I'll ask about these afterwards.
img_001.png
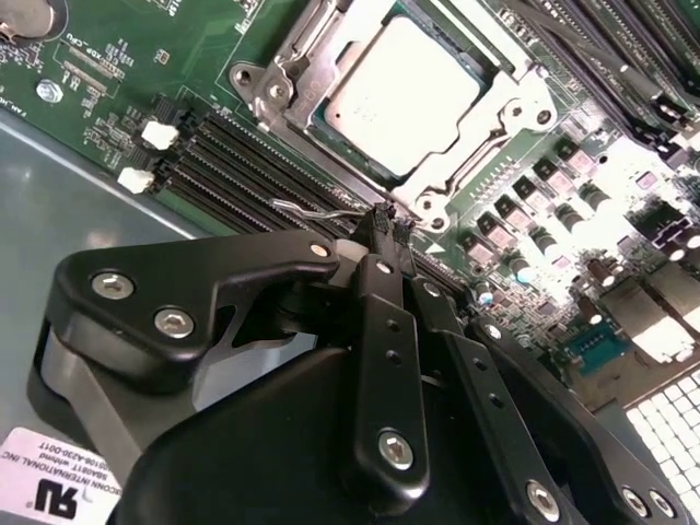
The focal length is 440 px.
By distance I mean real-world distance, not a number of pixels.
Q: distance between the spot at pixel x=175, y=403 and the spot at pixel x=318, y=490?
0.028 m

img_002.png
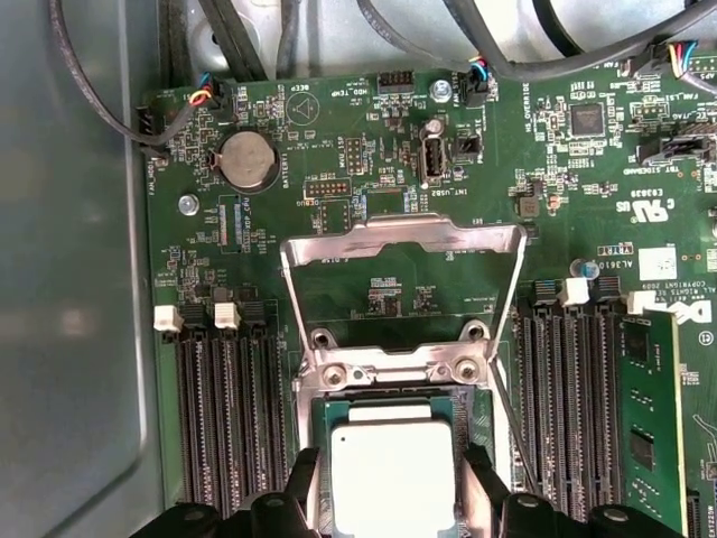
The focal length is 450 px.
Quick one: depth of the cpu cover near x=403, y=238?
0.161 m

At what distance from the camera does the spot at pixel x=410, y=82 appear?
0.156 m

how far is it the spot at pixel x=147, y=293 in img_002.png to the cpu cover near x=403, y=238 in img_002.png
0.097 m

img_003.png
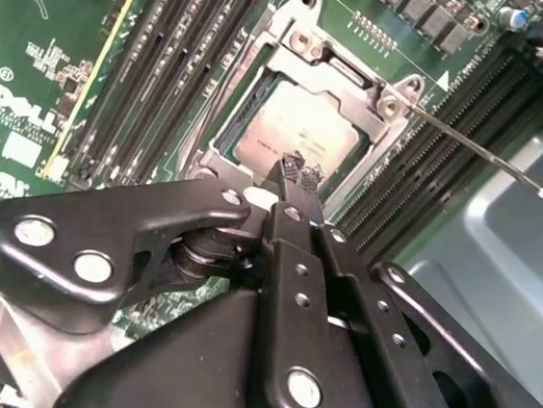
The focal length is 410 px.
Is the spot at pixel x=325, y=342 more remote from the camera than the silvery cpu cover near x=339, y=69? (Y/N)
N

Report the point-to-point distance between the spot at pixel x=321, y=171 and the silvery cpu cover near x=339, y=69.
0.043 m

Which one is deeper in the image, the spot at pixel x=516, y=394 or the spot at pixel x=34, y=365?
The spot at pixel x=516, y=394

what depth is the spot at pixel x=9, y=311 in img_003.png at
0.066 m

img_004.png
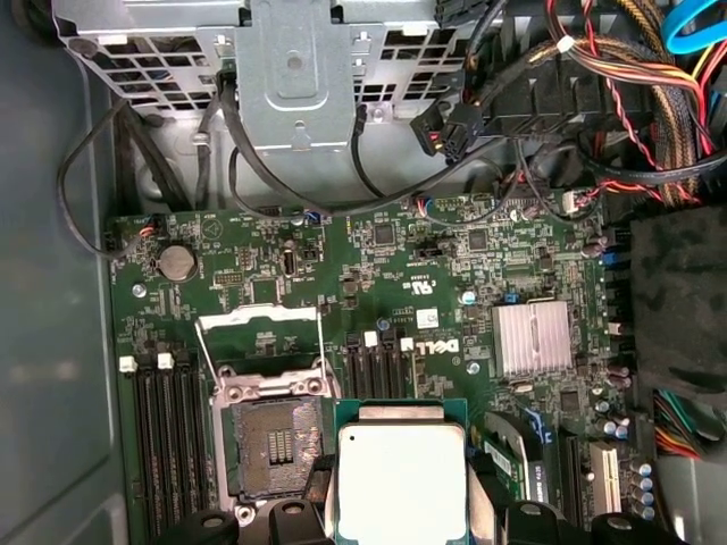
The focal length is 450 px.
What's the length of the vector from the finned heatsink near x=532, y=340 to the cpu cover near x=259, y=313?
0.165 m

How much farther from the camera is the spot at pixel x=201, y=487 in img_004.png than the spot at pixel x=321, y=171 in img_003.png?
0.081 m

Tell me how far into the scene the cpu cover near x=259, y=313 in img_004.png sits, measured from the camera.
0.267 m

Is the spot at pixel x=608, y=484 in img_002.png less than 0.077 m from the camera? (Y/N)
N

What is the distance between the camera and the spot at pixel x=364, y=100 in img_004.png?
0.277 m

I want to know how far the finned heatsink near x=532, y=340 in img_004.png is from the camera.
0.273 m

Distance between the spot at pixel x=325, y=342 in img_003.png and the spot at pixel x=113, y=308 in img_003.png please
0.038 m

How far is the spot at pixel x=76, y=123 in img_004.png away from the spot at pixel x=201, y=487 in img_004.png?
0.216 m

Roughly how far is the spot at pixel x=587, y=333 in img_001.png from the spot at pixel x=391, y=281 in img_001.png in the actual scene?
0.147 m

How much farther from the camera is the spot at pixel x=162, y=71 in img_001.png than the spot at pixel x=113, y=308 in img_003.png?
0.080 m

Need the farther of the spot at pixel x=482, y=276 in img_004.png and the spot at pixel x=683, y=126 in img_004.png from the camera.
The spot at pixel x=482, y=276 in img_004.png

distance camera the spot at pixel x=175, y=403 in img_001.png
0.072 m

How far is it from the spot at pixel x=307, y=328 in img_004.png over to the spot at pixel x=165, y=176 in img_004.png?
0.127 m

